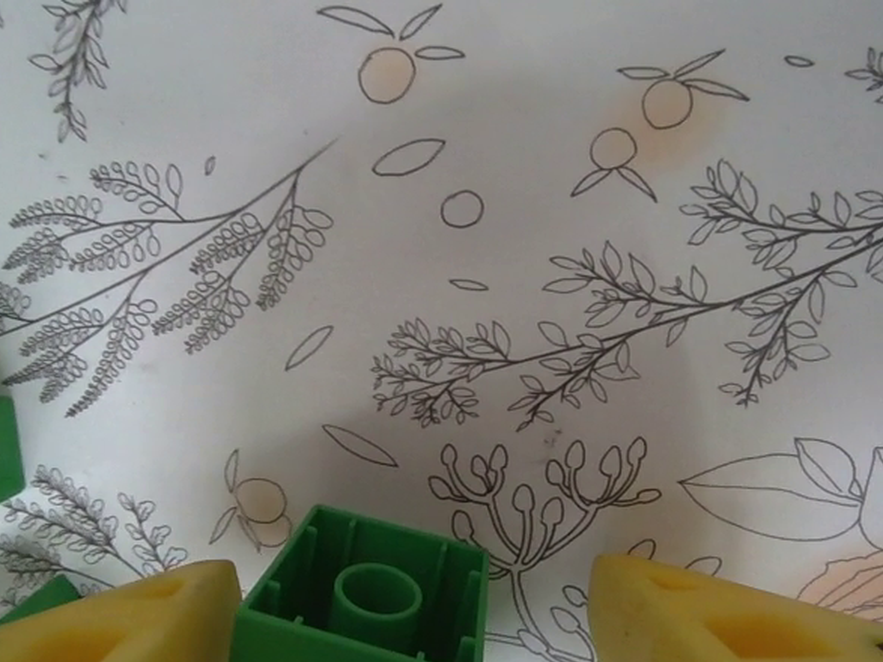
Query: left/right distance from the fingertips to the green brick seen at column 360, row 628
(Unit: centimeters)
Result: Left by 0.8 cm
